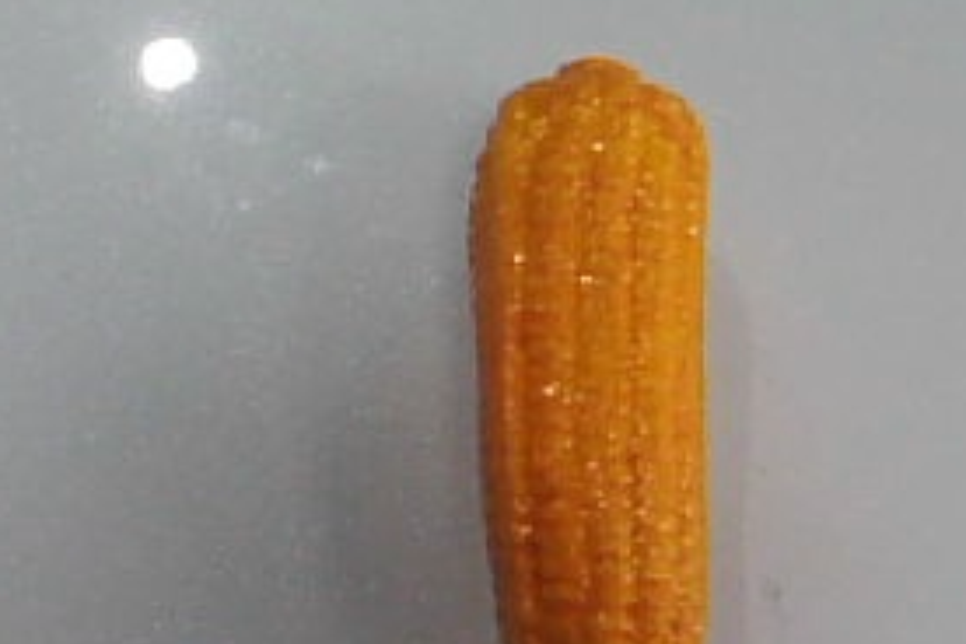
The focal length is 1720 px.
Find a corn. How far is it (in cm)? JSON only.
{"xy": [593, 162], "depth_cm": 31.9}
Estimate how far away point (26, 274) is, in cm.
36.9
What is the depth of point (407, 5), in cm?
38.4
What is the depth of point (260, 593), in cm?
34.3
